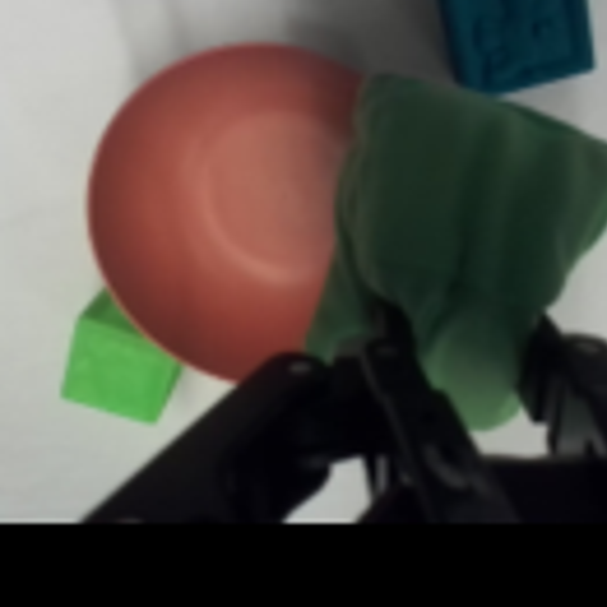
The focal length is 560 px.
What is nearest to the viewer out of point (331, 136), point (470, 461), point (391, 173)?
point (470, 461)

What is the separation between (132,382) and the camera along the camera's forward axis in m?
0.34

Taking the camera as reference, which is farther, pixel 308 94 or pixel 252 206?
pixel 252 206

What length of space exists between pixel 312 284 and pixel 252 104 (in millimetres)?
113

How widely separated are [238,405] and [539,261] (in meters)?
0.08

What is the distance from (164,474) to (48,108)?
29.0cm

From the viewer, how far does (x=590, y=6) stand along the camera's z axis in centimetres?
25.2

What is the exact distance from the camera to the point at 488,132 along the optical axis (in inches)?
5.53

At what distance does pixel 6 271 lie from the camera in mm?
372

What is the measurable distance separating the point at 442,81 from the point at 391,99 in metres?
0.15

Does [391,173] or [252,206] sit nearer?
[391,173]

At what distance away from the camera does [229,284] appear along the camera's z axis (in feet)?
1.13

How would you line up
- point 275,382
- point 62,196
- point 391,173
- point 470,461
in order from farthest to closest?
point 62,196, point 391,173, point 275,382, point 470,461

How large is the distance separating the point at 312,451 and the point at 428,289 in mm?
51

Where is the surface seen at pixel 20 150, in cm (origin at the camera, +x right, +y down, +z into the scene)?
(-16.1, -8.9, 33.1)

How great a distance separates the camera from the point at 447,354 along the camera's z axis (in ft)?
0.46

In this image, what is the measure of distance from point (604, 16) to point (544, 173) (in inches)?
7.23

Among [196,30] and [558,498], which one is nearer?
[558,498]

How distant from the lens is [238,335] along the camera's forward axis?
1.101ft

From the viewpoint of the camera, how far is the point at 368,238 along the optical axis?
0.475 ft

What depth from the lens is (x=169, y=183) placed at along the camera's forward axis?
311 millimetres

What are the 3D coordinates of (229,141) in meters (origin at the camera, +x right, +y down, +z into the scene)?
(-0.041, -0.091, 0.310)

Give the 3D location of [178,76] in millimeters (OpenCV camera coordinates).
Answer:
(-56, -101, 246)
